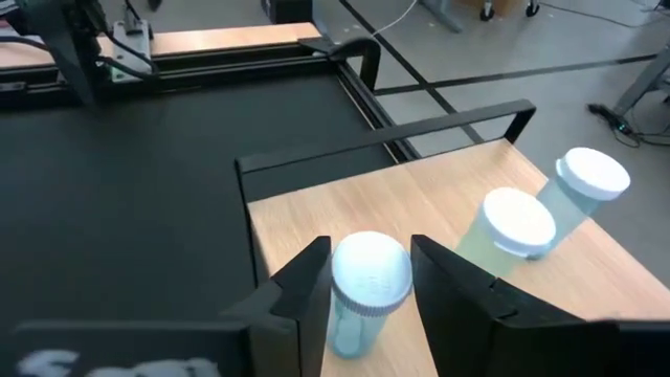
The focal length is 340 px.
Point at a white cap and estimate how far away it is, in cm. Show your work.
Location: (371, 257)
Edge pixels: (372, 231), (372, 315)
Apparent size = 315 − 231 = 84 px
True size ≈ 2.5 cm
Distance = focal length × true size ÷ apparent size = 340 × 2.5 ÷ 84 = 10.1 cm
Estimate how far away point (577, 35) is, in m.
3.026
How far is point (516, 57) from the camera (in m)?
2.612
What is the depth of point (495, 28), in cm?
291.5
